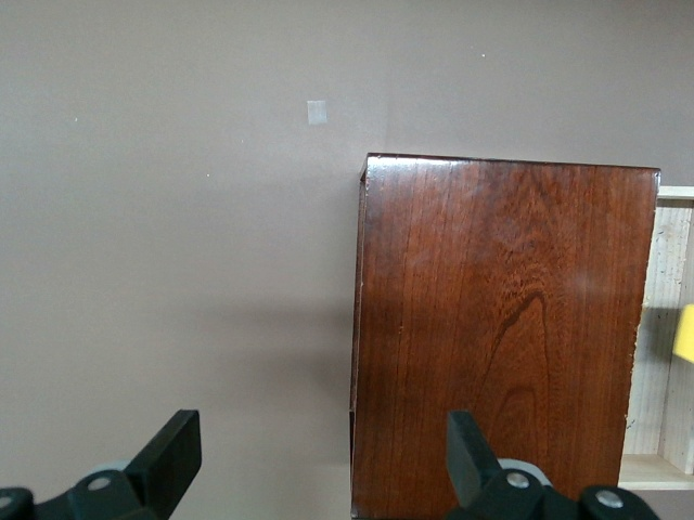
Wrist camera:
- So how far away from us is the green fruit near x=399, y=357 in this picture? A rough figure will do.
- I can't answer that: there isn't a green fruit in the photo.
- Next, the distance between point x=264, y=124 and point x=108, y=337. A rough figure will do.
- Around 37 cm
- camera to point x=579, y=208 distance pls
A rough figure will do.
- Around 37 cm
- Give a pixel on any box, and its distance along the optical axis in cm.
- x=499, y=326, 38 cm
